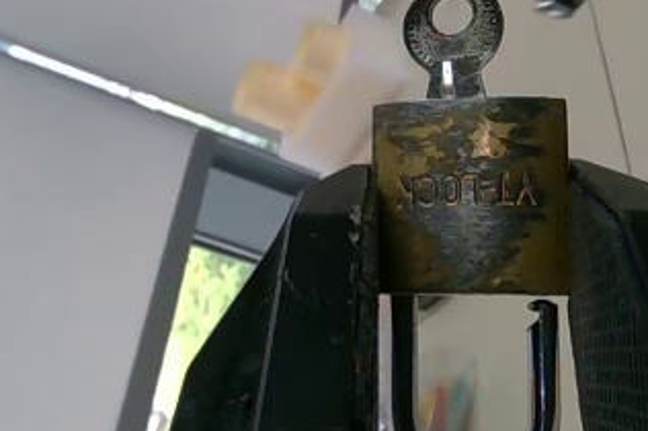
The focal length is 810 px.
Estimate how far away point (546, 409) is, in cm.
10.5
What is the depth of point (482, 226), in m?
0.093
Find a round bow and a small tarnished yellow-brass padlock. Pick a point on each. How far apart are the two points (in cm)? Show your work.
Round bow: at (454, 31), depth ≈ 11.1 cm
Small tarnished yellow-brass padlock: at (470, 193), depth ≈ 9.4 cm
Offset across the image ≈ 2.1 cm
Depth offset = 11.1 - 9.4 = 1.7 cm
Distance = √(offset across the image² + depth offset²) = √(2.1² + 1.7²) = 2.7 cm
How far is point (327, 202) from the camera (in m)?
0.085
